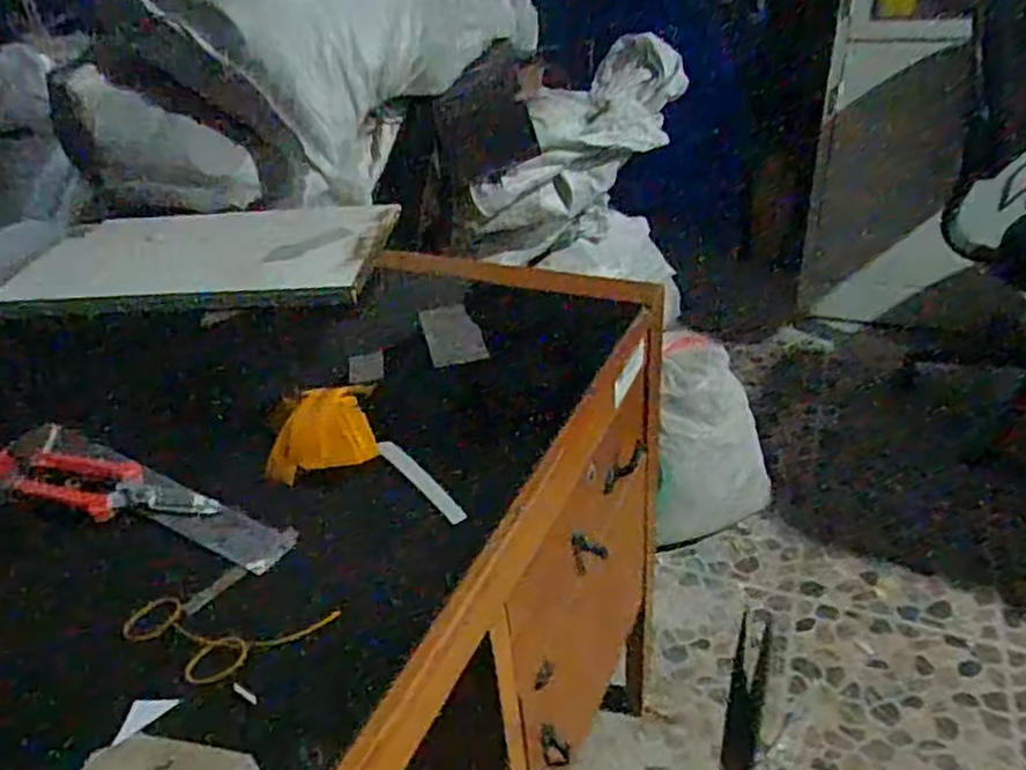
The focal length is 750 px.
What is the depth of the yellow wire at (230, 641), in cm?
46.7
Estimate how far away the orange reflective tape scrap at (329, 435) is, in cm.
62.0
